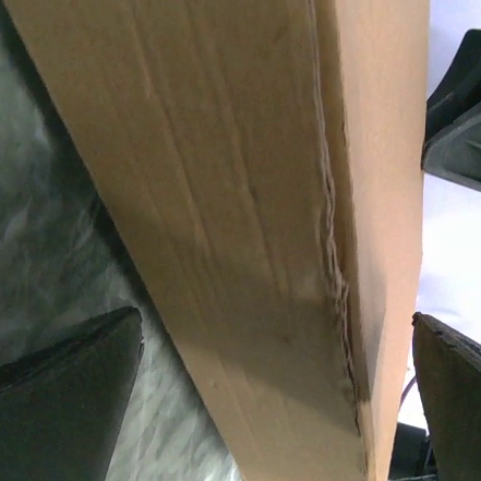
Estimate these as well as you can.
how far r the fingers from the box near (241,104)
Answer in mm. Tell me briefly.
The box near (241,104) sits 83 millimetres from the gripper's fingertips.
